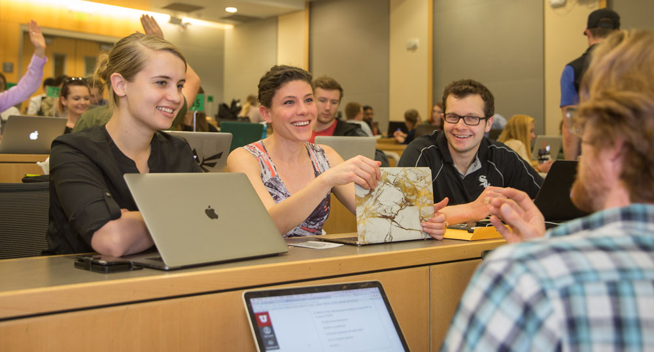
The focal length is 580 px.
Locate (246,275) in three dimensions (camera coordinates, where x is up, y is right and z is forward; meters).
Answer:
(-0.18, -0.14, 1.02)

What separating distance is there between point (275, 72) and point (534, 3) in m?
6.45

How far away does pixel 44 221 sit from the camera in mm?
1826

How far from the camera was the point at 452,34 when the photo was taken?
872 cm

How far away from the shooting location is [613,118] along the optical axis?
0.66 metres

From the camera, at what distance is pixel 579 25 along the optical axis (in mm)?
7070

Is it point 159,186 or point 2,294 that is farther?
point 159,186

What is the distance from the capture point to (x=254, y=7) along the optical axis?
37.3 feet

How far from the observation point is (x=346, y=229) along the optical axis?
108 inches

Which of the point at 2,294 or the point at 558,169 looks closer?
the point at 2,294

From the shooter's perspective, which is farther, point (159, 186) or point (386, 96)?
point (386, 96)

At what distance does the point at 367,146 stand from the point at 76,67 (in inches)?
365

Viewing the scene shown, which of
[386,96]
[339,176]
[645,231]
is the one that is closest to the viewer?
[645,231]

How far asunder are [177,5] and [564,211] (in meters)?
10.5

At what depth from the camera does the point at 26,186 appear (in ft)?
5.93

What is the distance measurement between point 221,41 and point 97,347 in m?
12.7

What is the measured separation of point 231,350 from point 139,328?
0.58 feet

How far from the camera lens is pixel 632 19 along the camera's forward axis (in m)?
6.57

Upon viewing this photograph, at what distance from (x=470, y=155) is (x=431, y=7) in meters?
7.13

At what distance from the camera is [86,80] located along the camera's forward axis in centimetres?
188

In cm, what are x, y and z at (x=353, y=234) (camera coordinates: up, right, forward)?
(-16, 7, 160)

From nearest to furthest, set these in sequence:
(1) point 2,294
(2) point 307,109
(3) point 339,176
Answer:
(1) point 2,294 → (3) point 339,176 → (2) point 307,109

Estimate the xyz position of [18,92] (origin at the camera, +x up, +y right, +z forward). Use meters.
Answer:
(0.63, -2.32, 4.33)
